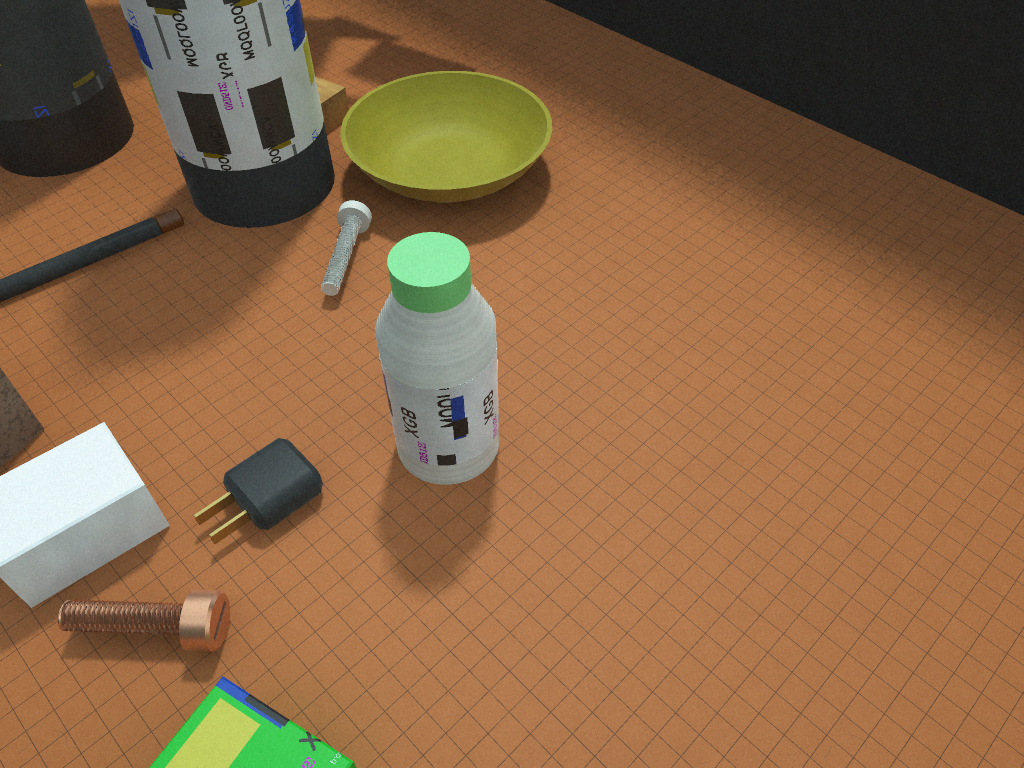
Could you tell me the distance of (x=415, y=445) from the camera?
1.155 ft

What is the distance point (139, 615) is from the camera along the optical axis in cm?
31.2

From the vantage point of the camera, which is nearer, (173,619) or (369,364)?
(173,619)

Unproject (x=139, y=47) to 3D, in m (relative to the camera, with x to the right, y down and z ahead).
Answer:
(-0.189, -0.171, 0.418)

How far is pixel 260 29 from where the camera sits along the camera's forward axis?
0.409m

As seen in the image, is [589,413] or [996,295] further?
[996,295]

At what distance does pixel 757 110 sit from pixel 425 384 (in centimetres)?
37.1

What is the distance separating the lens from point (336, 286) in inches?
17.20

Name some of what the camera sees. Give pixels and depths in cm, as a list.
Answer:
- plug (265, 488): 34.8 cm
- bolt (186, 620): 30.6 cm

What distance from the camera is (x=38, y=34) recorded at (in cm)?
46.4

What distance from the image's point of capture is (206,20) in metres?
0.394

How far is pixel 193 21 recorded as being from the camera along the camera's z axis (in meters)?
0.393

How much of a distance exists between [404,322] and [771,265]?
0.247 metres

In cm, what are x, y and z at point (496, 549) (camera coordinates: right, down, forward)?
(-0.7, 7.0, 34.9)

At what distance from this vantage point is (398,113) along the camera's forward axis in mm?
536

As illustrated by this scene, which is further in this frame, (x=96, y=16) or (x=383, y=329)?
(x=96, y=16)

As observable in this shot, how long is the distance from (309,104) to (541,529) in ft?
0.898

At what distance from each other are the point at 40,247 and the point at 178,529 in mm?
226
